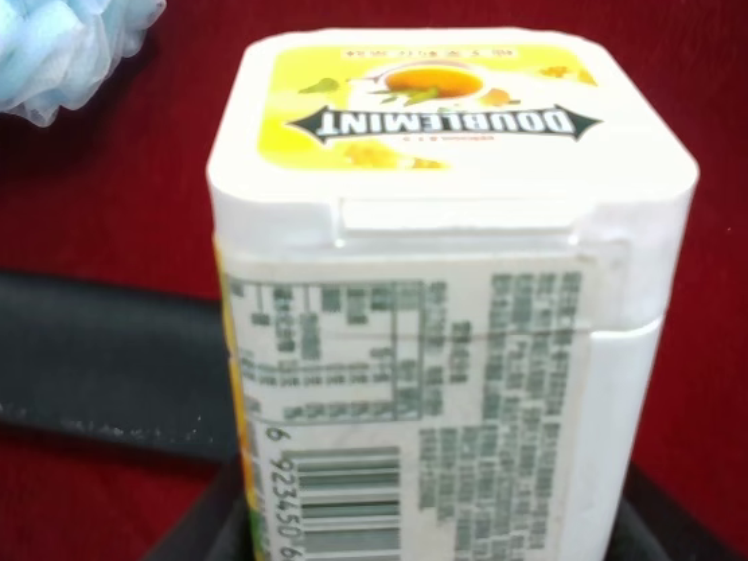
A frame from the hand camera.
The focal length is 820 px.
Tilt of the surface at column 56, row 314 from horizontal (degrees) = 2 deg
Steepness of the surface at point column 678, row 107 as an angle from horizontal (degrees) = 0 deg
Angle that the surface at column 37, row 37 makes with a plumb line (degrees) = 52 deg
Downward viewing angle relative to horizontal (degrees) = 74 deg
